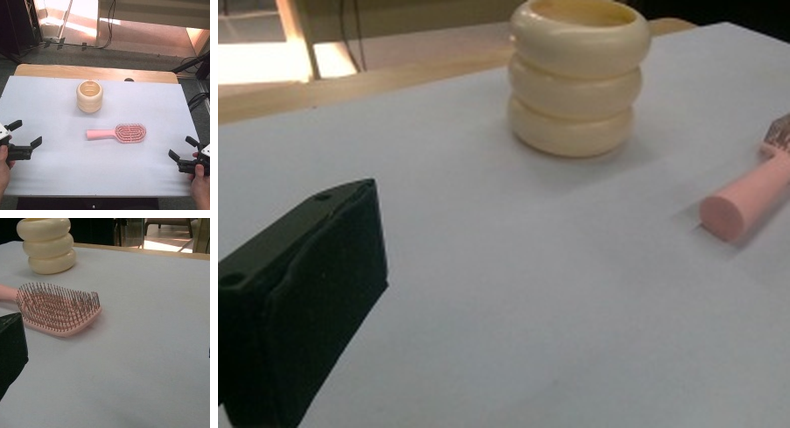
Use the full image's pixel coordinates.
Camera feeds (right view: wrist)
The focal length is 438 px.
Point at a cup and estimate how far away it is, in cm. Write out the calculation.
Location: (579, 77)
Endpoints: (508, 73), (641, 78)
Apparent size = √((641 − 508)² + (78 − 73)²) = 133 px
Real size ≈ 9.6 cm
Depth = focal length × real size / apparent size = 438 × 9.6 / 133 = 31.6 cm
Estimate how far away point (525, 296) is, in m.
0.229
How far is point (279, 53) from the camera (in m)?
2.142
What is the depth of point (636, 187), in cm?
31.1
